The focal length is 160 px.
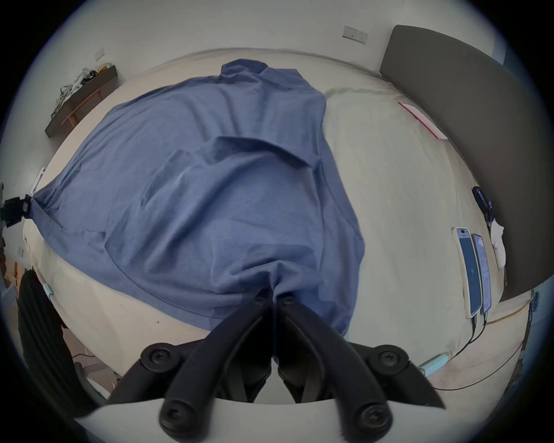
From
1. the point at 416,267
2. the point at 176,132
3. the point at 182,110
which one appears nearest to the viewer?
the point at 416,267

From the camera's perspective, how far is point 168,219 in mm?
134

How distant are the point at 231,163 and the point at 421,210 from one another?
0.249m

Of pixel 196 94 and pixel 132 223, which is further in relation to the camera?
pixel 196 94

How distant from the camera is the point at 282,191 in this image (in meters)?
0.161

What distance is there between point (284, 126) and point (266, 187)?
10.1cm

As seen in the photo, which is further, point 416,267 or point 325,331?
point 416,267

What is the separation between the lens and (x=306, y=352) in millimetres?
57

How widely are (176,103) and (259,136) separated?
0.780 ft

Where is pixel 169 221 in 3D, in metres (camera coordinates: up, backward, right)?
(0.000, -0.133, -0.101)

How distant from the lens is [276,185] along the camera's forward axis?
163 millimetres

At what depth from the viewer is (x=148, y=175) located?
0.519 ft

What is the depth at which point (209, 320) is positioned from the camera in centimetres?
11.0

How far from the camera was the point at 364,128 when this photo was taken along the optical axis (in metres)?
0.236

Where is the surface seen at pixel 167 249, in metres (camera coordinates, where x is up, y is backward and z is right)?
(-0.025, -0.122, -0.096)

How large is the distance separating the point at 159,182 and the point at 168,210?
47 mm

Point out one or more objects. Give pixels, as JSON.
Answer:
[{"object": "dark headboard", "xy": [467, 119]}]

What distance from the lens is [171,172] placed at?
157 millimetres
